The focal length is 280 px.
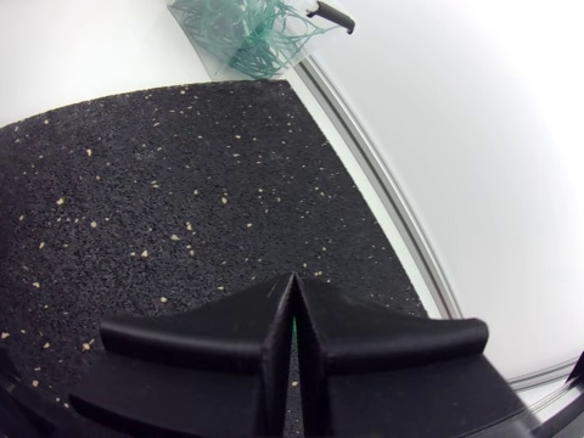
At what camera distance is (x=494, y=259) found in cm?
47.4

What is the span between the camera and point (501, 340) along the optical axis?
515 mm

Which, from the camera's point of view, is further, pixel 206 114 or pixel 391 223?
pixel 391 223

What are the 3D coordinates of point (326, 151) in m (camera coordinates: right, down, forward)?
(0.056, -0.110, 0.440)

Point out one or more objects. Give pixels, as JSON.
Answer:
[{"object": "thin green strip", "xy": [293, 333]}]

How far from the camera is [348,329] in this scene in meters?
0.048

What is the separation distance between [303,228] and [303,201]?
39 mm

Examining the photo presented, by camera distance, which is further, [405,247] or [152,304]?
[405,247]

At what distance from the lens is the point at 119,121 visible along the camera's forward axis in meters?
0.220

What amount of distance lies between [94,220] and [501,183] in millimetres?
609

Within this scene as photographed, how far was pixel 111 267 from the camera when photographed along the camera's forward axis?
17.9 cm

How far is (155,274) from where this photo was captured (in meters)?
0.201

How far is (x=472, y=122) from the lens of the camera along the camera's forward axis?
40.8cm

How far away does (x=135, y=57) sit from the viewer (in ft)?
0.868

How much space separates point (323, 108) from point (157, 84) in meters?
0.338

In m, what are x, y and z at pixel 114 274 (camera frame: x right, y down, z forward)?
(-0.136, 0.044, 0.178)

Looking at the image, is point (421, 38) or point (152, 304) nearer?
point (152, 304)

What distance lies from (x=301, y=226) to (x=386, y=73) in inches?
14.33
